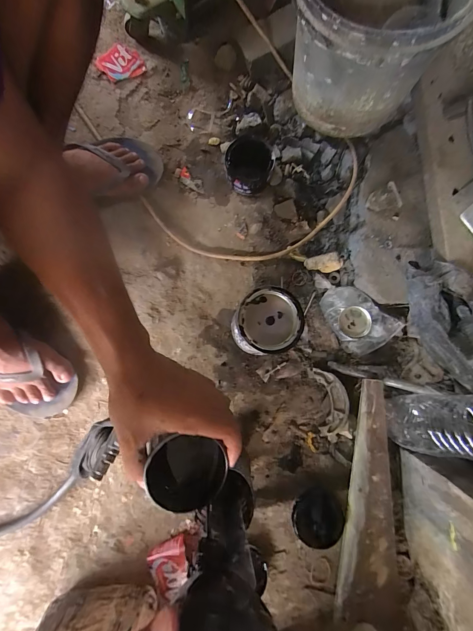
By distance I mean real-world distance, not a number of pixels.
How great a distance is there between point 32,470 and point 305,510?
49.5 centimetres

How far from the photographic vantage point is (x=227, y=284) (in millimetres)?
628

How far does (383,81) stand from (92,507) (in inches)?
33.89

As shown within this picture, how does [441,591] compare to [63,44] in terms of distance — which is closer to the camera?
[63,44]

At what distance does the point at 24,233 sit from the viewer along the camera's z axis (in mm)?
284

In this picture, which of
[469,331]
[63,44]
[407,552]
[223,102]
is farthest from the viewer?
[223,102]

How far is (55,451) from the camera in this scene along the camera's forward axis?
586 mm

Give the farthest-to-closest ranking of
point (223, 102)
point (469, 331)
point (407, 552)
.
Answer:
point (223, 102)
point (407, 552)
point (469, 331)

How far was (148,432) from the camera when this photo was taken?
31.6cm

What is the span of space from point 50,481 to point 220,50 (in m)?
0.965

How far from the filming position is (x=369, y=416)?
563 mm

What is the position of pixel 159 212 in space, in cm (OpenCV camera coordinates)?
(-16.5, -22.5, 61.7)

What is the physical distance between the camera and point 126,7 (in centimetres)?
55.0

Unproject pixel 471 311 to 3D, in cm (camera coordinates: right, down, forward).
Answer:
(37.0, -1.5, 49.2)

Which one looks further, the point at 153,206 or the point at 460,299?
the point at 153,206

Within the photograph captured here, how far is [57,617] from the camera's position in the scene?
0.522 meters

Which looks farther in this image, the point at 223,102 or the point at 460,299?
the point at 223,102

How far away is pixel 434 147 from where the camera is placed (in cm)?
55.2

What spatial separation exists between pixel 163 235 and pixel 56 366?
31.0 centimetres

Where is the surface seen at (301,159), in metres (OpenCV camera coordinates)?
(0.143, -0.350, 0.626)

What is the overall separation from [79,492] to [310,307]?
1.781 feet

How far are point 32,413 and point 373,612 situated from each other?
0.644m

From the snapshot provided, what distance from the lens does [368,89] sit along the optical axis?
45.1 cm
